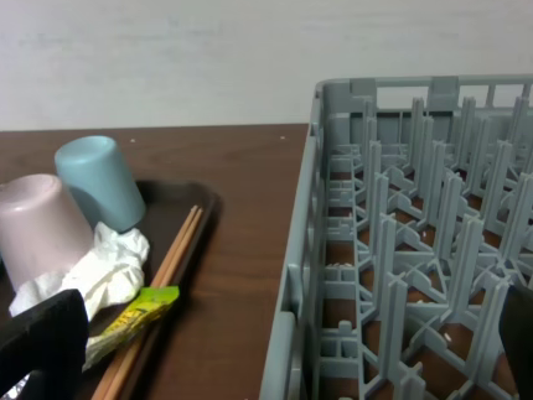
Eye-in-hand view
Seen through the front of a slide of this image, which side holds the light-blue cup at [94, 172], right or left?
left
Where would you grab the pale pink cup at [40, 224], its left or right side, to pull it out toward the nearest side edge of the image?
left
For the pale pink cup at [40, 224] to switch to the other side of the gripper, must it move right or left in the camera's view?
right
